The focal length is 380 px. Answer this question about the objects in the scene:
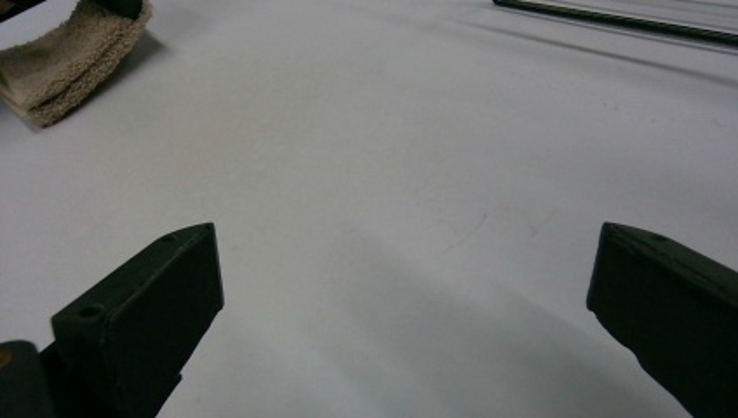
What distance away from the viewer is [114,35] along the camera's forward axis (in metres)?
0.293

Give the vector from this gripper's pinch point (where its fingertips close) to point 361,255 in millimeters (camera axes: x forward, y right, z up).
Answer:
(39, -12, -12)

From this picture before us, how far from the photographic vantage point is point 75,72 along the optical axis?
281mm

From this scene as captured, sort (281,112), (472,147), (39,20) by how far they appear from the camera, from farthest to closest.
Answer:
(39,20), (281,112), (472,147)

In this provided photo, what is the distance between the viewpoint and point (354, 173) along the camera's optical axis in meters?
0.179

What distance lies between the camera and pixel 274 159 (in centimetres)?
19.8

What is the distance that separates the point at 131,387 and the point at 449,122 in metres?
0.162

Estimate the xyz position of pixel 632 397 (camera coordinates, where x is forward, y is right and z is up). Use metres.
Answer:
(0.104, 0.073, -0.052)

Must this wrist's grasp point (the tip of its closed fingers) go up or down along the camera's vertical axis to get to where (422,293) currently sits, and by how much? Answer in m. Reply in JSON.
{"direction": "down", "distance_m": 0.024}

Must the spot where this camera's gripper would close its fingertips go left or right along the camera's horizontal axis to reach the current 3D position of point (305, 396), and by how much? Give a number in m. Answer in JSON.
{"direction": "left", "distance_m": 0.030}

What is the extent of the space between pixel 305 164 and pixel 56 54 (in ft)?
0.891

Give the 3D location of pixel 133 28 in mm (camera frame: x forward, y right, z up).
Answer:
(291, -183, 140)

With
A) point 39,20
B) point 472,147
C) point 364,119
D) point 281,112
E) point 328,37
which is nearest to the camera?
point 472,147

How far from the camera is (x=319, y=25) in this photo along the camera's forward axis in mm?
274

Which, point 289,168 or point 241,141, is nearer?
point 289,168

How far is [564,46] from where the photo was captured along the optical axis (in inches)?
7.79

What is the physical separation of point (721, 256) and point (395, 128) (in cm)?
13.4

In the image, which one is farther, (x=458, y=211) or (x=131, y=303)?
(x=458, y=211)

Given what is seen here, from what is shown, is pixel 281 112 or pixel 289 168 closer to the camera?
pixel 289 168

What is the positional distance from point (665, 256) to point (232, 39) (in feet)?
1.012

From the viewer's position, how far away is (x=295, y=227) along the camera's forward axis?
0.549ft

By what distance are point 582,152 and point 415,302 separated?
0.094 meters

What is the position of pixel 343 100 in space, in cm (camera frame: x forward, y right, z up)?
(21.4, -1.4, 6.1)

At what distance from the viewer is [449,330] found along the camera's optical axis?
12.6cm

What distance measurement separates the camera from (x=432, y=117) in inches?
7.43

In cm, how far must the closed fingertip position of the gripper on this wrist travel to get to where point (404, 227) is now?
4.2

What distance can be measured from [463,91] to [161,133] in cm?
18.6
